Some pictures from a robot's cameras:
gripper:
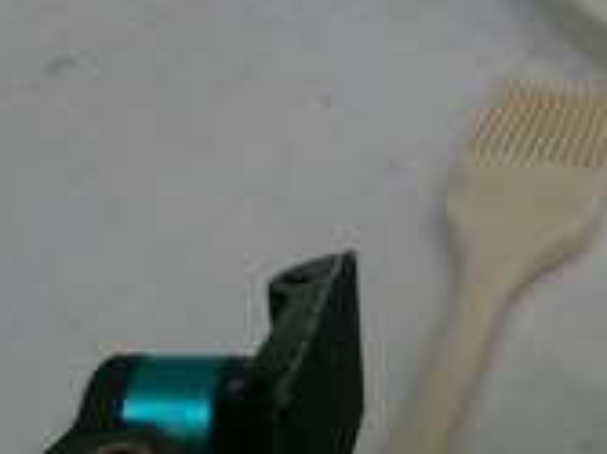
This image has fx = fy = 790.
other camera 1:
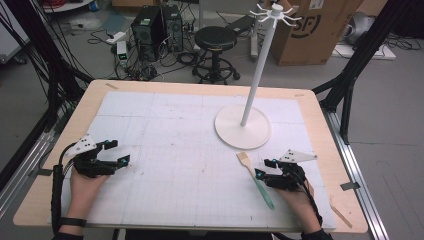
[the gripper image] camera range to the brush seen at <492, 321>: 13.6 centimeters
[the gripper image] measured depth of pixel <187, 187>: 18.7 centimeters
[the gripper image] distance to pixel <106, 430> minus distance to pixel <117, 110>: -13.9 centimeters
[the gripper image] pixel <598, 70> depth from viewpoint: 17.6 centimeters
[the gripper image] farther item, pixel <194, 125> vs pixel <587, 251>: pixel <194, 125>
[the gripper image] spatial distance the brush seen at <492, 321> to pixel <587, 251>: 2.5 centimeters
